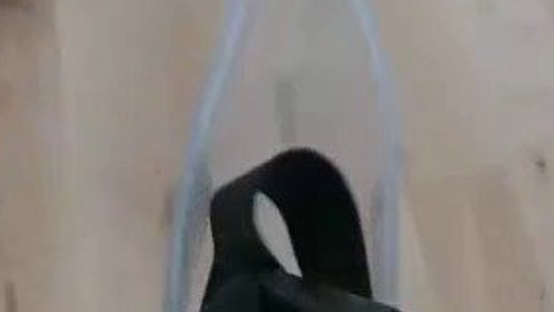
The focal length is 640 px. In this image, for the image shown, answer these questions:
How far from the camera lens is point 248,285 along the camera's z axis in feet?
0.317

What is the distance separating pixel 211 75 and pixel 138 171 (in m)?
0.054

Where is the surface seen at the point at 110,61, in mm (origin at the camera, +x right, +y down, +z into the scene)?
(-75, -42, 280)

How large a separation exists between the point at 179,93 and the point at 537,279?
16.3 centimetres

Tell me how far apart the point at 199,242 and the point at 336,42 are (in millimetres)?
111

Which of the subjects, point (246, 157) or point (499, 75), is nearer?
point (246, 157)

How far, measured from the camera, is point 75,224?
0.821 feet

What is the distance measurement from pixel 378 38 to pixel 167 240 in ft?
0.431

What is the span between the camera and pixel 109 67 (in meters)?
0.279

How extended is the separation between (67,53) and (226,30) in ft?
0.239

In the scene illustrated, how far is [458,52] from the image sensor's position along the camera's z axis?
297 mm

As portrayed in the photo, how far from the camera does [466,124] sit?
28.3 centimetres

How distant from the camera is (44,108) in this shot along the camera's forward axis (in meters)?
0.269

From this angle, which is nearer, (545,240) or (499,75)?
(545,240)

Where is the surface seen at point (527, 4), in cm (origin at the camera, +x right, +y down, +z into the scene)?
(11.2, -6.9, 31.0)

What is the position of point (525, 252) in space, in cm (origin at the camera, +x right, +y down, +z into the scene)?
(9.7, 3.8, 26.3)

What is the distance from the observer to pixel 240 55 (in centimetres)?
28.7

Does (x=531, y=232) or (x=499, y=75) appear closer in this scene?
(x=531, y=232)

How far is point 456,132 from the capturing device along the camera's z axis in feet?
0.923

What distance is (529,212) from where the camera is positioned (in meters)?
0.270

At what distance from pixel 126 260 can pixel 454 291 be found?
0.129m
